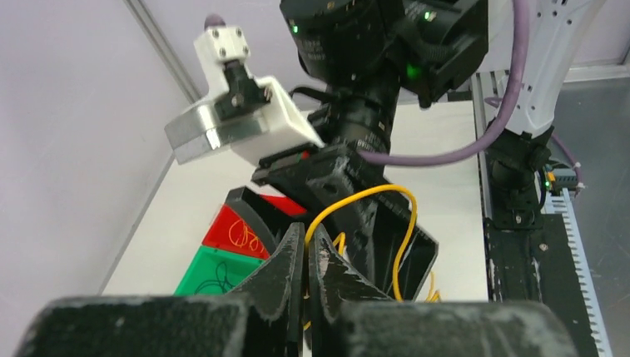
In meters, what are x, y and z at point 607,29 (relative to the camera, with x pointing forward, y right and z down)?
(0.696, 0.564, -0.287)

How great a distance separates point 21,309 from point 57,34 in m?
0.491

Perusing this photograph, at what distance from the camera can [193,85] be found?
99.7 cm

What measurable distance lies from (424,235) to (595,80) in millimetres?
747

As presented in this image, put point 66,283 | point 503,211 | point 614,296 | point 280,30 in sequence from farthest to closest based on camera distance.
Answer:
1. point 280,30
2. point 66,283
3. point 503,211
4. point 614,296

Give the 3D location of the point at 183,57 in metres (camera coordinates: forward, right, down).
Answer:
(0.930, -0.341, -0.313)

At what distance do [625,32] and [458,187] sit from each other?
0.452 m

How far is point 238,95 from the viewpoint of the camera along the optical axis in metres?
0.170

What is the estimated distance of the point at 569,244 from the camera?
53.6 cm

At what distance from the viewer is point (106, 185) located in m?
0.751

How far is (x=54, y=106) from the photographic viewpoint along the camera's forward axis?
2.136 feet

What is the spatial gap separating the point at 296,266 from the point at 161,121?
916 mm

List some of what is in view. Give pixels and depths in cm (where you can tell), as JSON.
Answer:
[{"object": "green bin", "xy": [215, 275], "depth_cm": 63.5}, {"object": "yellow cable", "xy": [414, 214]}, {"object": "red bin", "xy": [240, 228]}]

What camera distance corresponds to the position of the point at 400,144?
74.6cm

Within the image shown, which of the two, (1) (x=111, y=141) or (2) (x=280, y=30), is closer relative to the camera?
(1) (x=111, y=141)

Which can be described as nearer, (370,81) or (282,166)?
(282,166)

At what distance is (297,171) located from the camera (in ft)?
0.654

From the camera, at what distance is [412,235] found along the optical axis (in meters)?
0.216
